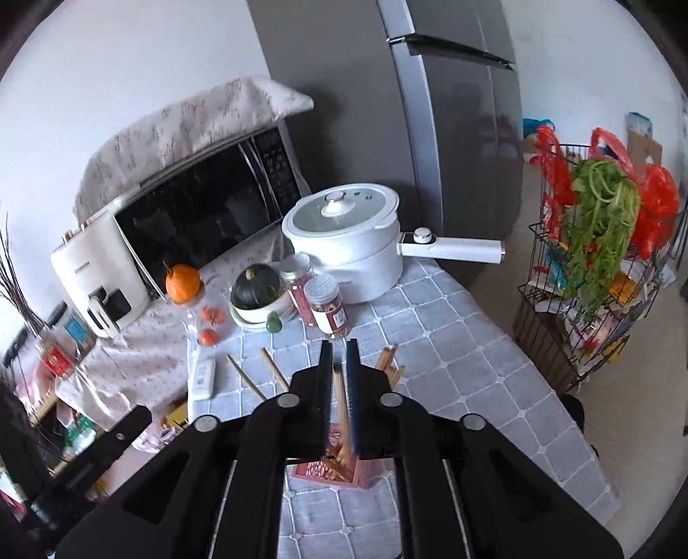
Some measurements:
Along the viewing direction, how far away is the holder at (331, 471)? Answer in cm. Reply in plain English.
Roughly 23.7 centimeters from the viewpoint.

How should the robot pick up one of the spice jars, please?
Grip it gently around the middle of its body and keep it upright while lifting.

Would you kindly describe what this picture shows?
A robot gripper is above a table with a grey patterned cloth, holding a white electric pot, jars and vegetables, with a microwave, a fridge and a wire rack of groceries around it.

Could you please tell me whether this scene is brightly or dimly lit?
Fairly brightly lit

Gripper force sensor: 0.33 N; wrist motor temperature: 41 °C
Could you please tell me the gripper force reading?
0.33 N

